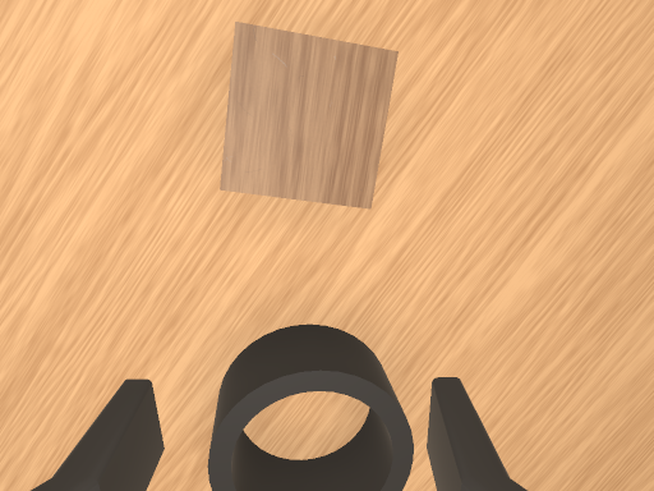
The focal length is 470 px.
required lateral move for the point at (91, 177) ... Left
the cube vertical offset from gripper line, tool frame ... Up 2in
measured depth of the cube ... 7in
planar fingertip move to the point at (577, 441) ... Right 7in, down 6in
